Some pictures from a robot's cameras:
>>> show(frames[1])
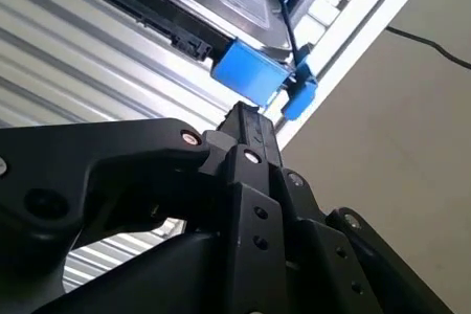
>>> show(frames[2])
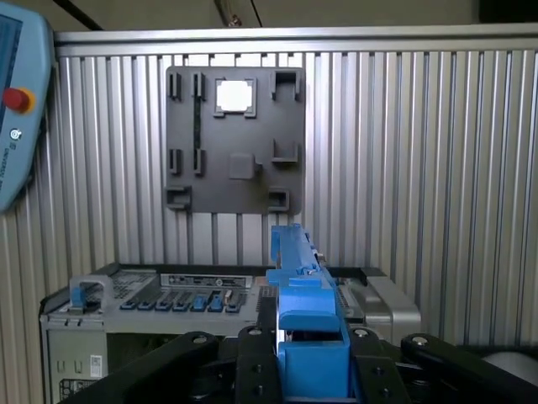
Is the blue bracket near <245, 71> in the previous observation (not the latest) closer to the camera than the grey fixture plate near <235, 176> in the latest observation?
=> yes
